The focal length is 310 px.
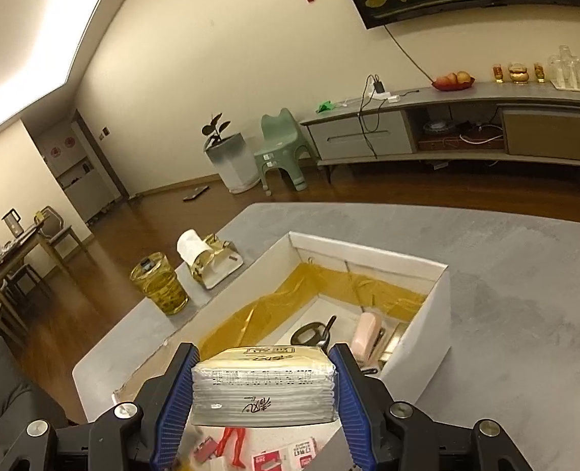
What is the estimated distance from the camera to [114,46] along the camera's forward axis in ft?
8.823

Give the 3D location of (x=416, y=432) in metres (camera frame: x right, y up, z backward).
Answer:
(0.032, -0.046, -0.060)

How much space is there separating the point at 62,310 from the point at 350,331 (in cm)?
298.8

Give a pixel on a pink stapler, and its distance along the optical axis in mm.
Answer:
(368, 336), 322 mm

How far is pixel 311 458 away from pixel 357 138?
1589mm

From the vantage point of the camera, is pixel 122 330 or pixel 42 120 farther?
pixel 42 120

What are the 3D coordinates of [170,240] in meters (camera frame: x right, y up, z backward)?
(-0.964, -0.027, -2.413)

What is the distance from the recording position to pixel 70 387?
1305mm

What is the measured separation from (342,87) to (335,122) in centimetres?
35.4

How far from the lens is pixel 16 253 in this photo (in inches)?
84.94

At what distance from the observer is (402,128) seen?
4.638ft

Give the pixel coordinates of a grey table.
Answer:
(543, 331)

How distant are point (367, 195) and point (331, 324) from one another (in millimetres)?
1373

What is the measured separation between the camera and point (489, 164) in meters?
1.406

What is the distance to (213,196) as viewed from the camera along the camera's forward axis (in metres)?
2.849

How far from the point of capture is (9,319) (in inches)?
83.17

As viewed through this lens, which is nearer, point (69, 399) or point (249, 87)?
point (69, 399)

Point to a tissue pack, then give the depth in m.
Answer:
(263, 390), 0.090 m

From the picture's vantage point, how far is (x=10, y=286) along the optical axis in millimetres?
2769

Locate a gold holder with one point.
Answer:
[207, 255]

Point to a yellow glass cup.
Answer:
(160, 283)

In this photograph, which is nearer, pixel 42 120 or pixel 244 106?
pixel 244 106
